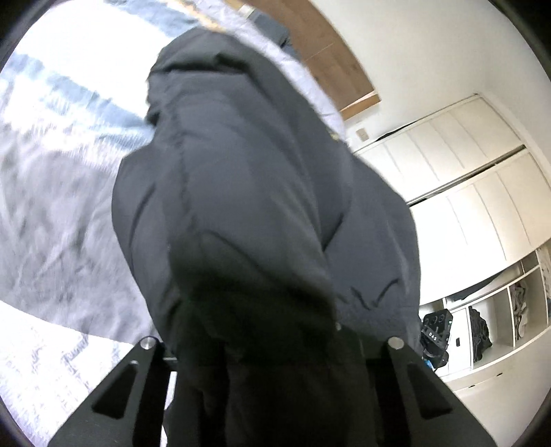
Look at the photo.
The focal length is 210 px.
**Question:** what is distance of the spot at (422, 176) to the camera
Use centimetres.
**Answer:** Estimated at 146.9 centimetres.

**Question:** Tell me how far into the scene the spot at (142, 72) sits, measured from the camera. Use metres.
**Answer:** Maybe 0.214 metres.

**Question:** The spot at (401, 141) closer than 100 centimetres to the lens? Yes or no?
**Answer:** no

